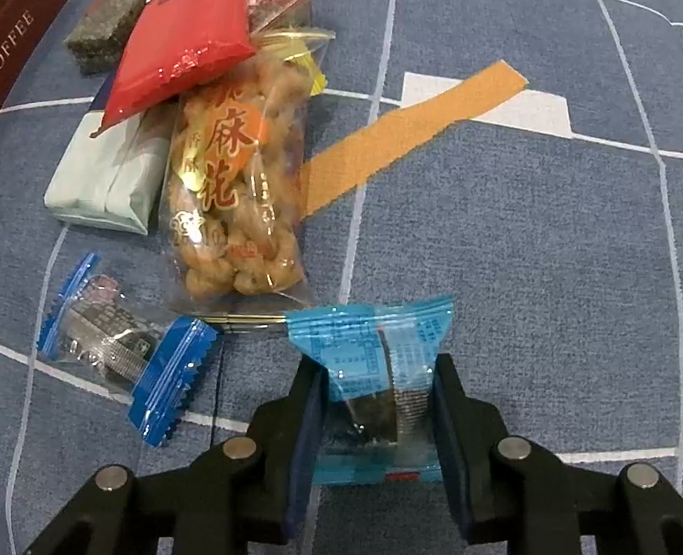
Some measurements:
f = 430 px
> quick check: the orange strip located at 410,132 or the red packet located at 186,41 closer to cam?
red packet
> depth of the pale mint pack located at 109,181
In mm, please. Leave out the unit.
137
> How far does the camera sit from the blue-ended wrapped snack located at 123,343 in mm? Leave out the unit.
121
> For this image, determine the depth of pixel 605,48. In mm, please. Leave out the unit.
172
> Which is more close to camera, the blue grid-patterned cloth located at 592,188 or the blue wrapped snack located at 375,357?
blue wrapped snack
